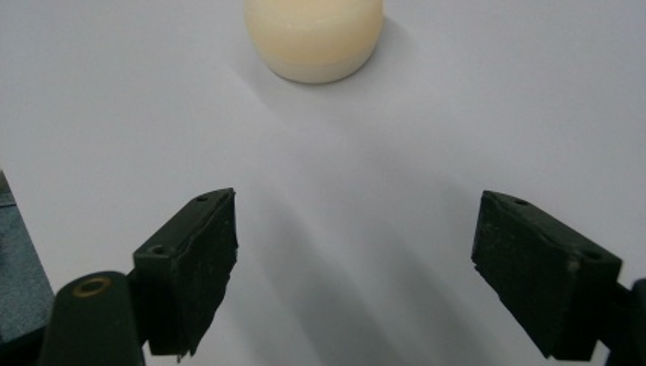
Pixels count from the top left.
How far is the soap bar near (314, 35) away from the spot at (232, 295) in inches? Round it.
4 inches
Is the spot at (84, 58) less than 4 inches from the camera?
No
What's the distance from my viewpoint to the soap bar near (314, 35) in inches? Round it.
6 inches
